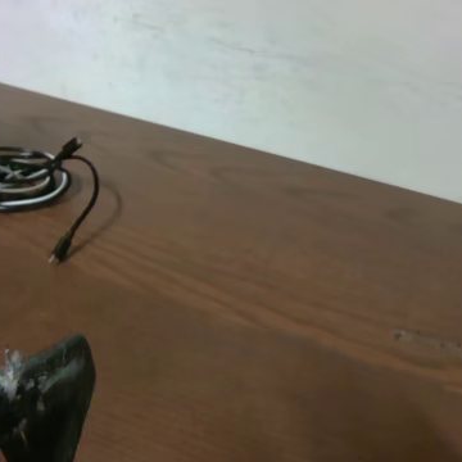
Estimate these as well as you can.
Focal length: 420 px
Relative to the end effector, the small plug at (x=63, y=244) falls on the left.
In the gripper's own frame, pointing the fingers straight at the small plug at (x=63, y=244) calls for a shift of 20.6 cm left and 9.4 cm down.
